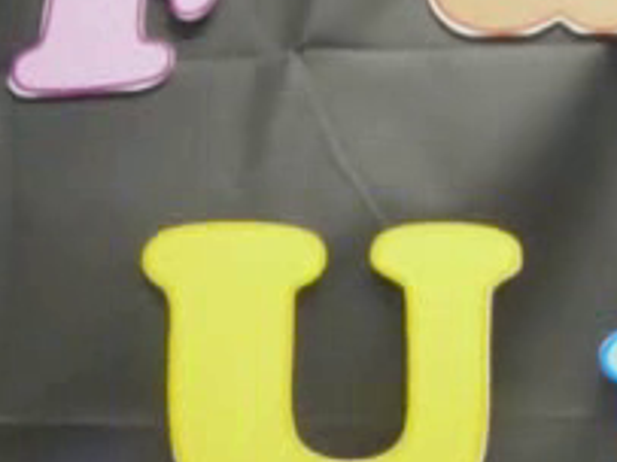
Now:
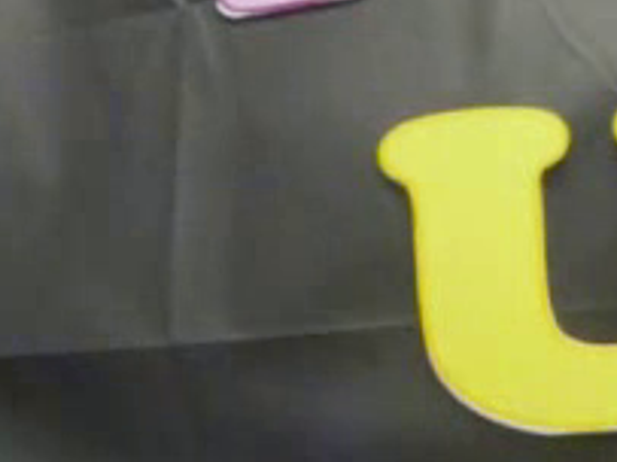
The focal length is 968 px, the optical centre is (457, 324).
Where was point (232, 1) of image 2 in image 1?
[22, 79]
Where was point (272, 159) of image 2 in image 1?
[41, 245]
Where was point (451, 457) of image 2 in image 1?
out of view
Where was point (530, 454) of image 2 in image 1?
out of view
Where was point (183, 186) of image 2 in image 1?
out of view
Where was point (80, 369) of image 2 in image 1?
out of view
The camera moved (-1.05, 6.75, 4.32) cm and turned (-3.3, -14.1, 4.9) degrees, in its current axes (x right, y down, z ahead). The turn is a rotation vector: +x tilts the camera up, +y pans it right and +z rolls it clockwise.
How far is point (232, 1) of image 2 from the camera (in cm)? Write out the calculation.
In image 1: (22, 79)
Lens distortion: too large to triangulate
Estimated depth ≈ 98.5 cm
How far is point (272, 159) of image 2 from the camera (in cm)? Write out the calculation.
In image 1: (41, 245)
Lens distortion: too large to triangulate
Estimated depth ≈ 94.9 cm
